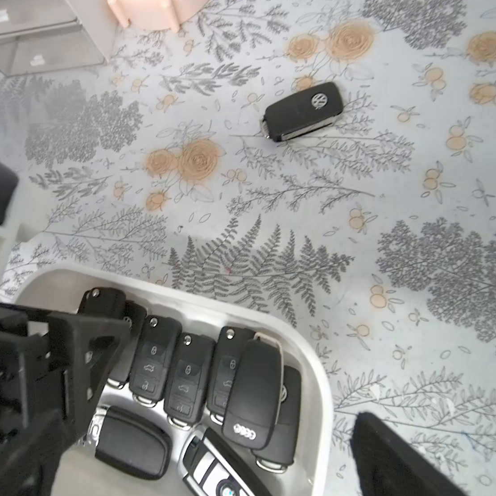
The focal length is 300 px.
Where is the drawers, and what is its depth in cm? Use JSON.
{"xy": [43, 55], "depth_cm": 34.9}
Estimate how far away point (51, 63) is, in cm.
35.9
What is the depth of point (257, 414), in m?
0.203
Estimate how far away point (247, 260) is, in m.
0.264
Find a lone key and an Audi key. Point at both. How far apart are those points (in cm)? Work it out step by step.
Lone key: pixel (302, 110), depth ≈ 25.9 cm
Audi key: pixel (250, 398), depth ≈ 20.6 cm
Offset in the image plane ≈ 21.5 cm
Depth offset = 25.9 - 20.6 = 5.3 cm
Total distance = sqrt(offset in the image plane^2 + depth offset^2) = sqrt(21.5^2 + 5.3^2) = 22.1 cm
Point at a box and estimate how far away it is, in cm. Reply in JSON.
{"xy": [324, 407], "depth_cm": 16.8}
